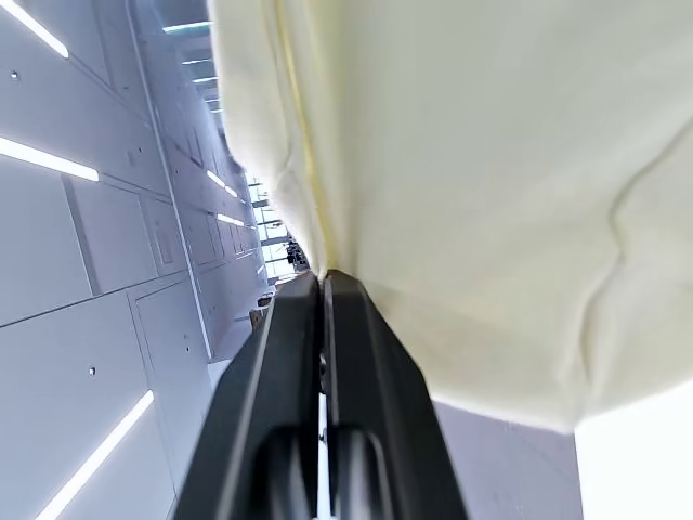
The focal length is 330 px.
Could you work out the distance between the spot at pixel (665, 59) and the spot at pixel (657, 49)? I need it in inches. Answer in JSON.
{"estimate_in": 0.2}

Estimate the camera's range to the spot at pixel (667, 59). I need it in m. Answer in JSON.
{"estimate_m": 0.136}

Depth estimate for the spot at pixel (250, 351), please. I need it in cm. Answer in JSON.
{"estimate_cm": 6.4}

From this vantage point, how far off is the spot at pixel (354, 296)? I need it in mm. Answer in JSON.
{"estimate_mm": 75}

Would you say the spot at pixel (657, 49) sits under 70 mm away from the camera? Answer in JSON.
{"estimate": false}

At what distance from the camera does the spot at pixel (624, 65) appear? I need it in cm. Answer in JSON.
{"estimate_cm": 13.9}

